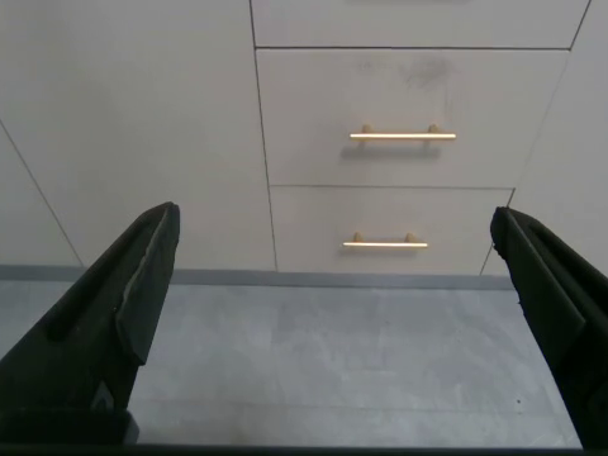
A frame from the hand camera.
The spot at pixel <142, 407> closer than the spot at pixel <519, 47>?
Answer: no
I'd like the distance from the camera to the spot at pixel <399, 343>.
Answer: 78.2 centimetres
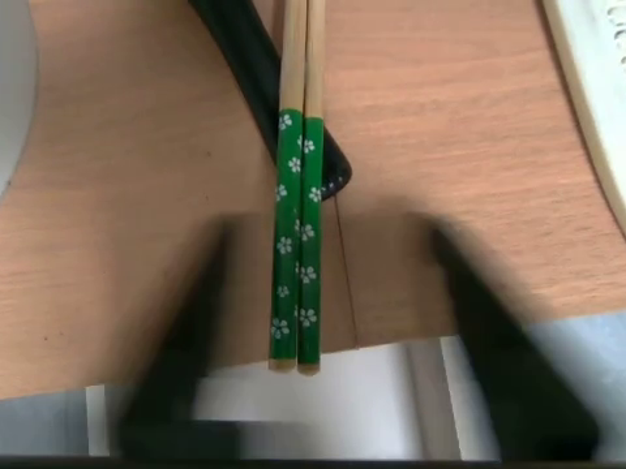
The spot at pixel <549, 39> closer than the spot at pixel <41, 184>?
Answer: no
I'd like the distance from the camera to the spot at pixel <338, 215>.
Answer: 15.2 centimetres
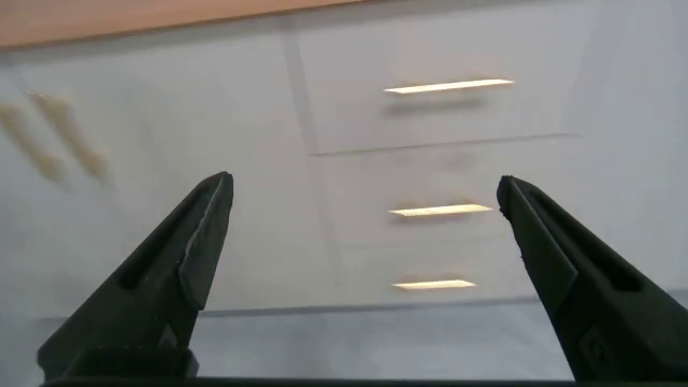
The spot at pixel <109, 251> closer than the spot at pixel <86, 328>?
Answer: no
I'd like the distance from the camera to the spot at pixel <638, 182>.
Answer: 60.9 centimetres
